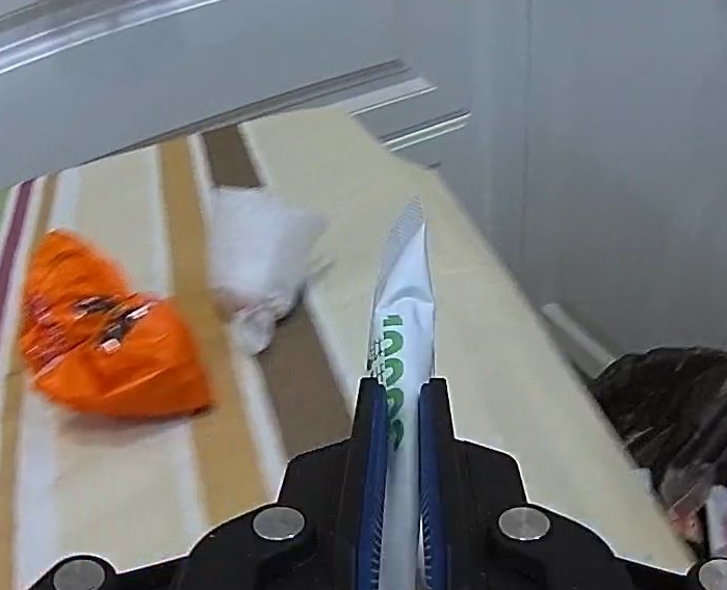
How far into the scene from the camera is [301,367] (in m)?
0.258

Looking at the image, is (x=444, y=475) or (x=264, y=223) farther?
(x=264, y=223)

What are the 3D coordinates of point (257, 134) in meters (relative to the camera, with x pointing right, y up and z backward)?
(-0.074, 0.109, -0.427)

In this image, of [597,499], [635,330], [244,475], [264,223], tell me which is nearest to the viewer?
[597,499]

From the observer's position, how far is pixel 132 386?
0.218 meters

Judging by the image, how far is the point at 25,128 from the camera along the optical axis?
519 mm

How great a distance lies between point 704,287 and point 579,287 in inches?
8.39

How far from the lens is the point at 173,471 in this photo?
0.224 m

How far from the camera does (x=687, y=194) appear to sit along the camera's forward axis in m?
0.556

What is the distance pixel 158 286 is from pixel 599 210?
53.5cm

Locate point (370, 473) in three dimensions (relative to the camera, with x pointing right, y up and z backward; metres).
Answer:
(0.001, -0.026, -0.093)

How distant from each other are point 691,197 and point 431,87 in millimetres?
331

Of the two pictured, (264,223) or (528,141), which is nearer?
(264,223)

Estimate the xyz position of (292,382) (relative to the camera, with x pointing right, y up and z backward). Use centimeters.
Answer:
(-2.8, -3.5, -25.2)

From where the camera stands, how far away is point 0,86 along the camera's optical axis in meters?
0.485

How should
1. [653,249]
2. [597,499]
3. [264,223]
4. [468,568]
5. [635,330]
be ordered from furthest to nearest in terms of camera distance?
[635,330]
[653,249]
[264,223]
[597,499]
[468,568]

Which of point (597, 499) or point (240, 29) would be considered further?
point (240, 29)

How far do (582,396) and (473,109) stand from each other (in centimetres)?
60.7

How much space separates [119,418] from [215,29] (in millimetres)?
438

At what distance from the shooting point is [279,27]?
1.943 feet

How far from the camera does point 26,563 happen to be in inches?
7.64

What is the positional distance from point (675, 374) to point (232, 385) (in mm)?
428

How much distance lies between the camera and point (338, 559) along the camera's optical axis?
0.076 m
